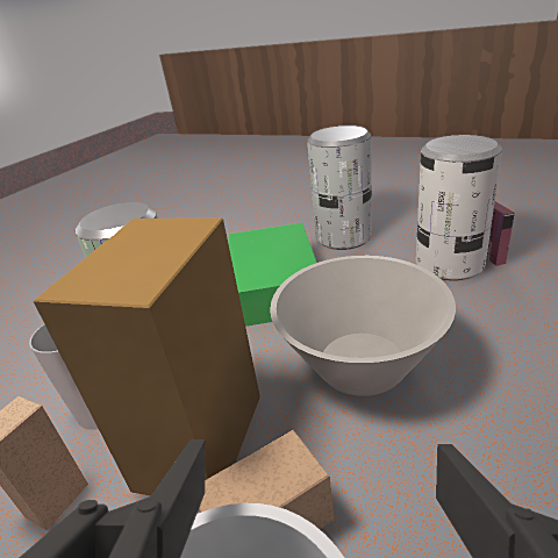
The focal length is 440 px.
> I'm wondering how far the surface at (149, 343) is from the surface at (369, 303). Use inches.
roughly 8.3 inches
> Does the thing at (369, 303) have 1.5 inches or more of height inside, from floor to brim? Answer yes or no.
yes
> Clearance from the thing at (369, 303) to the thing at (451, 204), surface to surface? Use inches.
roughly 2.9 inches
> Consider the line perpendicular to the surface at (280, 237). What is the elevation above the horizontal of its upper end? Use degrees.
roughly 90°
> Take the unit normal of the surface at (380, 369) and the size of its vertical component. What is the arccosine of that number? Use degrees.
roughly 64°
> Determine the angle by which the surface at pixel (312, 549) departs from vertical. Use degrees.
roughly 1°
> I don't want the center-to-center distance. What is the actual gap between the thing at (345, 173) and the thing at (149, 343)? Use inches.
roughly 8.7 inches
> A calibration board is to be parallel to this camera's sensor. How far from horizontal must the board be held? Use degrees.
roughly 58°
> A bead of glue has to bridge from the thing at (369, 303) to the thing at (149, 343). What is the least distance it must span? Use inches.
roughly 0.7 inches
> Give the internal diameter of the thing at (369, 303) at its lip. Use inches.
roughly 4.7 inches
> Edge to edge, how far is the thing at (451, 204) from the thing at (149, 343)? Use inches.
roughly 8.3 inches
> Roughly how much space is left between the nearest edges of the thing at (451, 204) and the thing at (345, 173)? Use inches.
roughly 2.4 inches
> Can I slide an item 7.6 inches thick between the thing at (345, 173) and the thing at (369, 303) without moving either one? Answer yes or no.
no
